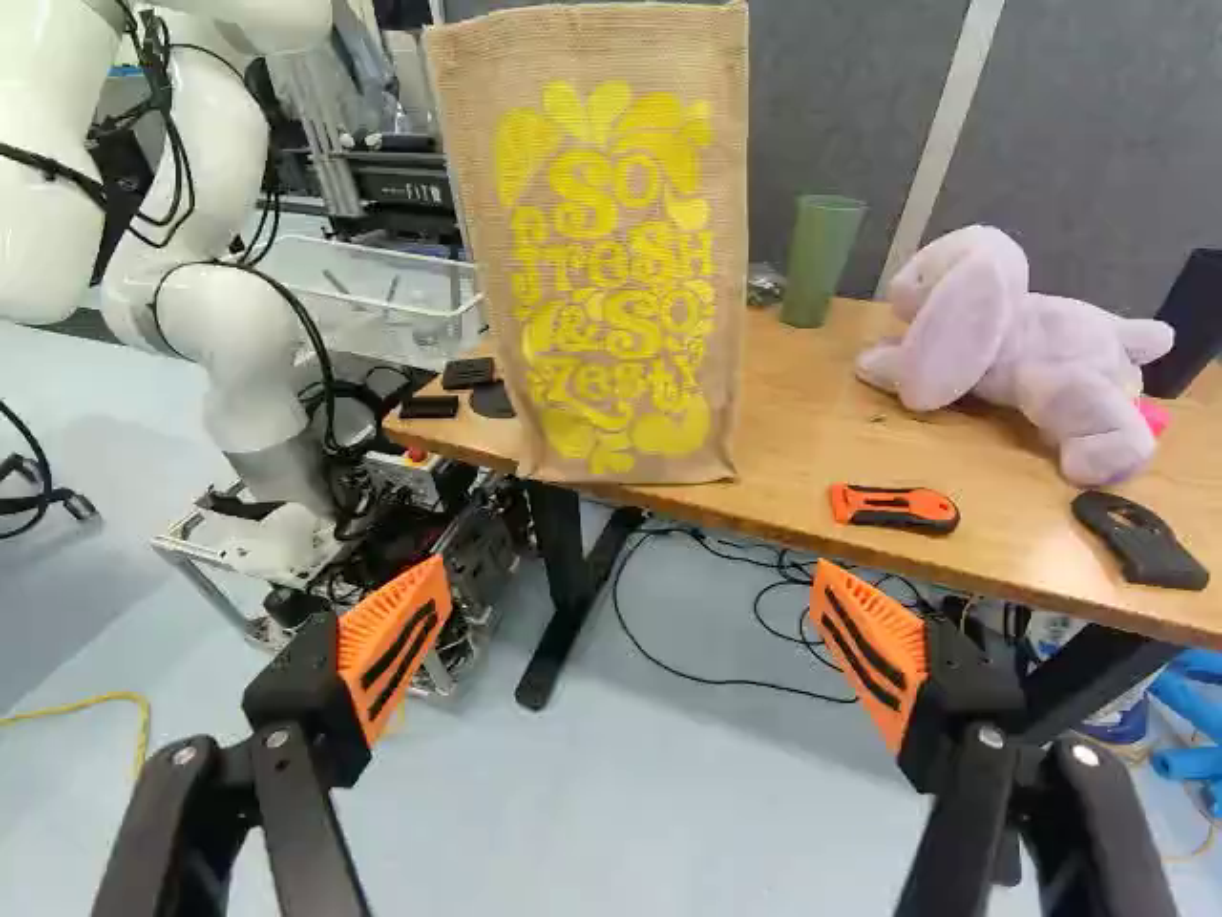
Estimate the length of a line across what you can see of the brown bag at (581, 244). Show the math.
Actual size ≈ 20.9 cm
Opposite edges: (474, 247), (745, 240)
Size in the image = sqrt((745 - 474)^2 + (247 - 240)^2) = 271 px
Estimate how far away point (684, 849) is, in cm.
78.8
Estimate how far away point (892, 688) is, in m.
0.126
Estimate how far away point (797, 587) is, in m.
1.200
